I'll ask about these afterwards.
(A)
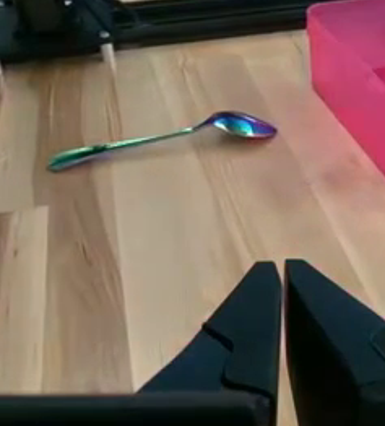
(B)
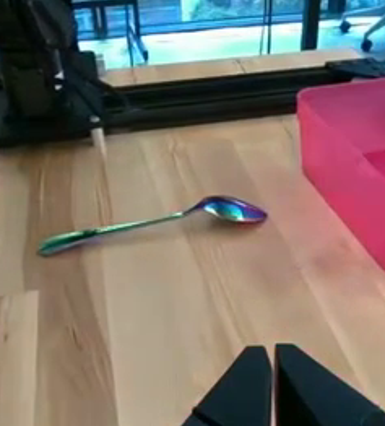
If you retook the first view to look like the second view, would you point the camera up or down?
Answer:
up
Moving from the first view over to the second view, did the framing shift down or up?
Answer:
up
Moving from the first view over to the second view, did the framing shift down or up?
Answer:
up
